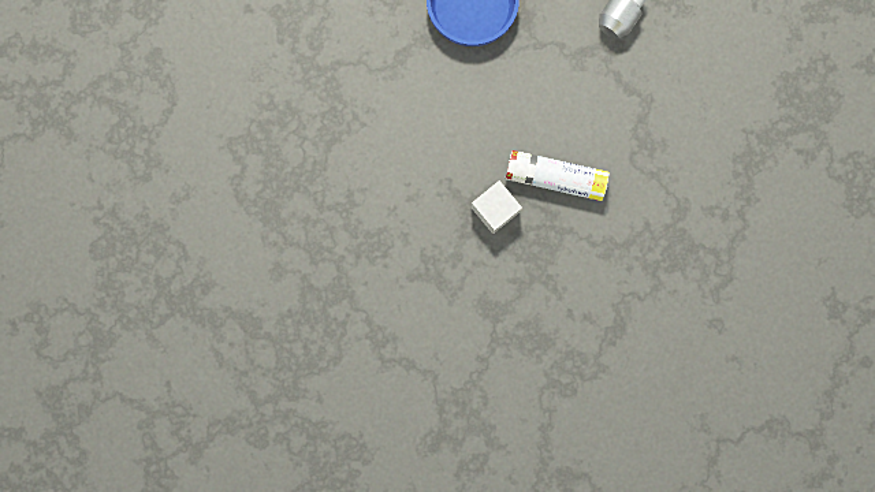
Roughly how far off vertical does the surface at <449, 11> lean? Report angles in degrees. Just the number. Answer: 90
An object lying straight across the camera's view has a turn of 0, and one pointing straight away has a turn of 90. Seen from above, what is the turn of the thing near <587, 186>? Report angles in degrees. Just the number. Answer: 13
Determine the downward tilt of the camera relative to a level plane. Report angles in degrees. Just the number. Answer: 84
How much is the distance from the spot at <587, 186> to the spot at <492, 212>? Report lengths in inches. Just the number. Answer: 2.7
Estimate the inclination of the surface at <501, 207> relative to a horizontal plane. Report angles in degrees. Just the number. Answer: 0
